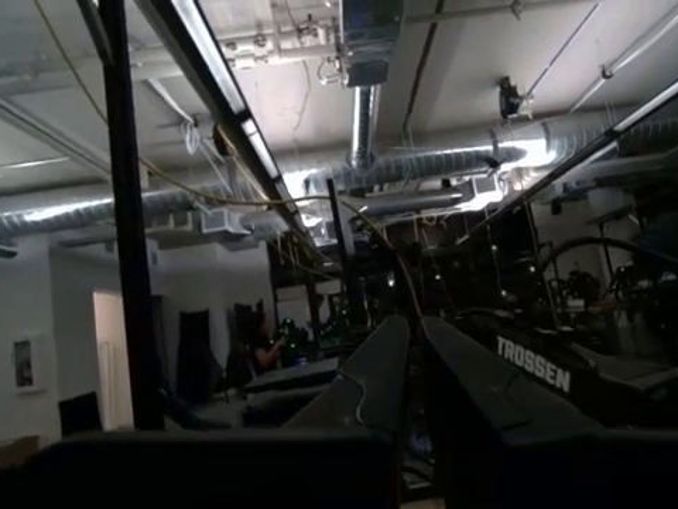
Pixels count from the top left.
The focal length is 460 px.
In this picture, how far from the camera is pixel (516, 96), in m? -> 4.106 meters
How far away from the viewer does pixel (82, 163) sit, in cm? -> 402.4 centimeters
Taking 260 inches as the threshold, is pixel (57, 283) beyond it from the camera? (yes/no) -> No
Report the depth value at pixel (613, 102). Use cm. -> 436.1 centimeters
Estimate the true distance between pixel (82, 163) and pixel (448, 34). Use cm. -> 316.3 centimeters
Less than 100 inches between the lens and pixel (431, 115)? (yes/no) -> No
